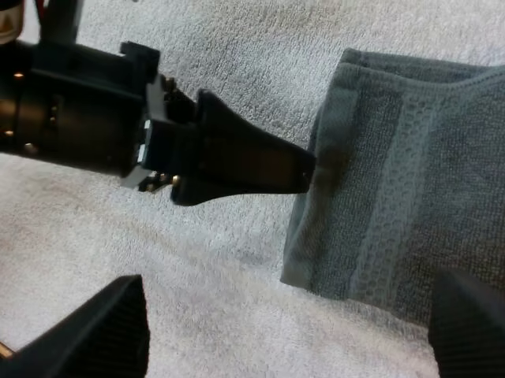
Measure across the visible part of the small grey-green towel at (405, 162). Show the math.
Physical size ≈ 15.8 cm
Edge pixels: (389, 310), (418, 58)
Size in the image = √((418 − 389)² + (310 − 58)²) = 254 px
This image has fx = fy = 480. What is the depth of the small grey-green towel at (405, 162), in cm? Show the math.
Depth = focal length × physical size ÷ size in the image = 480 × 15.8 ÷ 254 = 29.9 cm
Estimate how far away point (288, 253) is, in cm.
31.6
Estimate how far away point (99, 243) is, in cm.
41.4
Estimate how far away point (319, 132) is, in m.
0.321
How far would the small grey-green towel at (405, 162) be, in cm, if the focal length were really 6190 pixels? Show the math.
Depth = focal length × physical size ÷ size in the image = 6190 × 15.8 ÷ 254 = 385.0 cm
